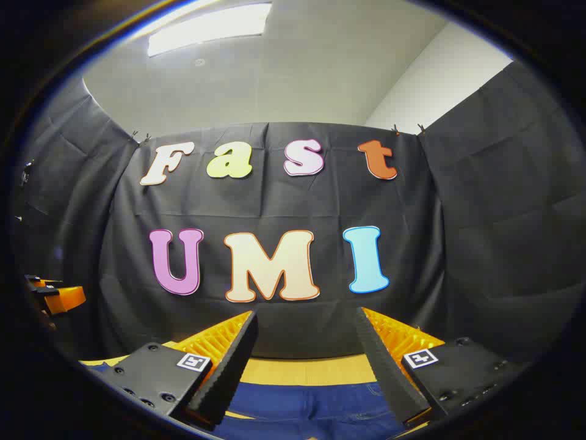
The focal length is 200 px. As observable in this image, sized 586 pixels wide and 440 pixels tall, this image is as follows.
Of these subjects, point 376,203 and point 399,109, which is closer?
point 376,203

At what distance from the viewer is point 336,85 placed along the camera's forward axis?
1.555 metres

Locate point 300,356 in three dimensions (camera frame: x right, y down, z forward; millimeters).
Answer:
(17, 644, 627)

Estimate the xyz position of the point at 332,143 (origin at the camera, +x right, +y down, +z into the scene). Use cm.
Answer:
(19.7, -44.5, 91.1)

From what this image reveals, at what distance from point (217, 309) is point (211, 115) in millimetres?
2261

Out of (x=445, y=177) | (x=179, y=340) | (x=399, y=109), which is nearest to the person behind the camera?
(x=179, y=340)

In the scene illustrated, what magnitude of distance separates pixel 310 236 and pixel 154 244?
2.214 feet

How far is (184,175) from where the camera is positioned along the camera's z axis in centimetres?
78.2

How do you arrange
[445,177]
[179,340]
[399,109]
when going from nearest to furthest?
[179,340] < [445,177] < [399,109]

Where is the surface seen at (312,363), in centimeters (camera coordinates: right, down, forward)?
(6.6, 67.7, 60.0)

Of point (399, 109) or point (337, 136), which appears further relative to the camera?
point (399, 109)

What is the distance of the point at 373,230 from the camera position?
0.784 m

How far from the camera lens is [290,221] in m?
0.767

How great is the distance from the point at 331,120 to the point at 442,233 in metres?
2.017

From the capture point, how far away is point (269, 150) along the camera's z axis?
867 millimetres

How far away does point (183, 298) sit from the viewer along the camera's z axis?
0.656 metres

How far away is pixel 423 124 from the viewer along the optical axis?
1066 mm

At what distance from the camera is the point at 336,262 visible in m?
0.735

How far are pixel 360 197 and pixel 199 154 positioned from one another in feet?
2.577

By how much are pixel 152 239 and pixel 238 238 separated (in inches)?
15.91

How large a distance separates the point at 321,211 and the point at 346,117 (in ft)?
6.435

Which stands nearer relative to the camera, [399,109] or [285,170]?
[285,170]

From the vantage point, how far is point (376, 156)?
0.909m
